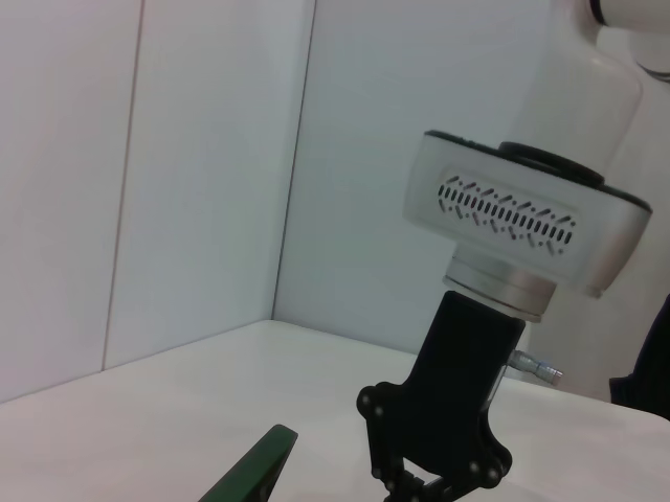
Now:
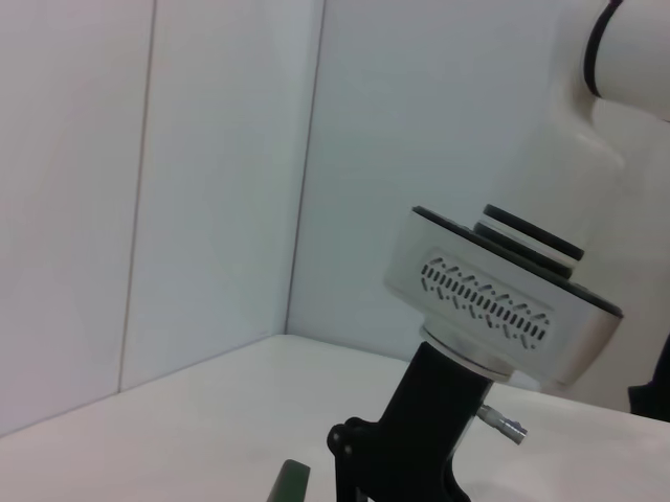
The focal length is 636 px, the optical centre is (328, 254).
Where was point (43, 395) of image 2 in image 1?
[25, 370]
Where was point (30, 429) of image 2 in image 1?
[12, 403]
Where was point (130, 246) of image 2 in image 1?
[115, 226]
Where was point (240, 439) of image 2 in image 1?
[220, 418]
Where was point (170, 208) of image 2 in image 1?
[156, 190]
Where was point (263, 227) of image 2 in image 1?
[251, 212]
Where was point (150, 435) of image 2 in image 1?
[131, 412]
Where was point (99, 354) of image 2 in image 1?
[83, 331]
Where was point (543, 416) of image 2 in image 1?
[524, 403]
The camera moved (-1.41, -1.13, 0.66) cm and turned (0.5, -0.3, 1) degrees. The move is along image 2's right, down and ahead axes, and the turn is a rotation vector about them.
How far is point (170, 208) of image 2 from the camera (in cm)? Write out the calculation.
Same point in image 1: (156, 190)
Lens distortion: small
Without the rotation = (156, 190) rotated by (-0.5, 0.3, -1) degrees = (159, 199)
Parallax in x = 159 - 170 = -11 px
Pixels from centre = 159 - 328 = -169 px
Depth = (focal length * move right - pixels from centre * move ahead) / parallax = (636 * (-1.41) - (-169) * 0.66) / (-11) = (-896.76 - (-111.54)) / (-11) = -785.22 / (-11) = 71.4 cm
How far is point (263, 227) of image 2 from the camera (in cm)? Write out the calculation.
Same point in image 1: (251, 212)
Lens distortion: small
Without the rotation = (251, 212) rotated by (-0.5, 0.3, -1) degrees = (254, 219)
Parallax in x = 254 - 263 = -9 px, too small to triangulate
Estimated depth ~ 93.7 cm
